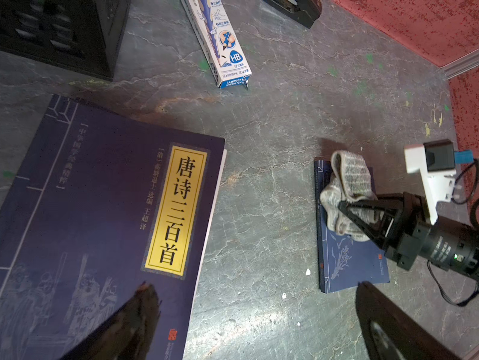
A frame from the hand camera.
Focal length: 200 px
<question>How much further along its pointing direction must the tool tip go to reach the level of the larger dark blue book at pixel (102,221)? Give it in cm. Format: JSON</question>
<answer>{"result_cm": 5.9}</answer>
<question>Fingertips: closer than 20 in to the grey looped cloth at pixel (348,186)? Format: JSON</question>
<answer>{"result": true}</answer>
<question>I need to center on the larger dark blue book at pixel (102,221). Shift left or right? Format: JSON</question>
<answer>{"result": "left"}</answer>
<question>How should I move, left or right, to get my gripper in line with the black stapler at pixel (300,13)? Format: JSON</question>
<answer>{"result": "right"}</answer>
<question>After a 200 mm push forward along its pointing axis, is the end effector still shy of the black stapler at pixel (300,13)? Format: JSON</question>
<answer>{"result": true}</answer>
